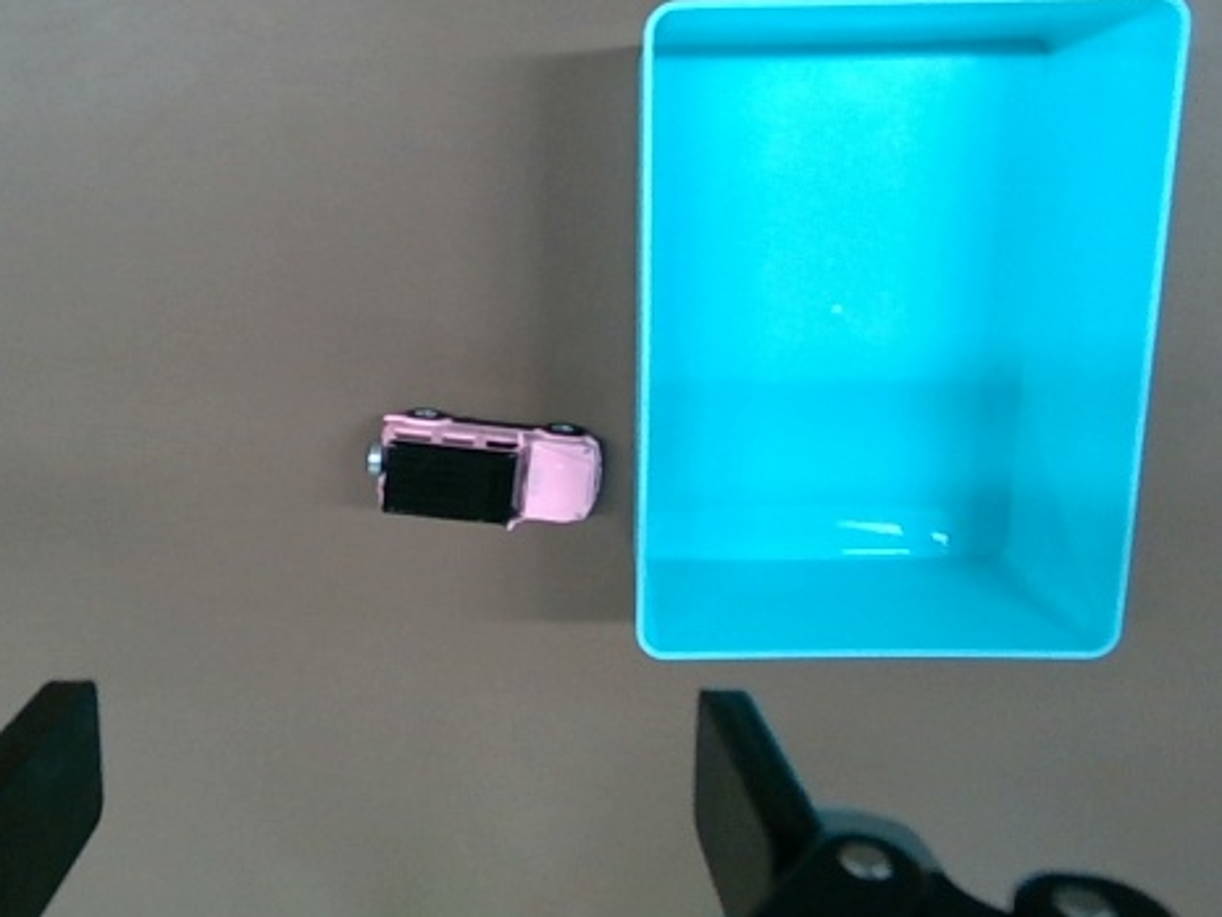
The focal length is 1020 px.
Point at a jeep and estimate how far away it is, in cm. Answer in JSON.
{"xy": [487, 471], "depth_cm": 55.4}
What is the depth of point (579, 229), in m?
0.574
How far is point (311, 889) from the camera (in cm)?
66.6
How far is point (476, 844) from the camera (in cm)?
65.5
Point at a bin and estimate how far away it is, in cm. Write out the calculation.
Pixel: (1126, 335)
Edge pixels: (639, 324), (1157, 324)
Size in pixels = 1157 - 639 = 518 px
Physical size ≈ 24.9 cm
Depth = focal length * physical size / size in pixels = 1020 * 24.9 / 518 = 49.0 cm
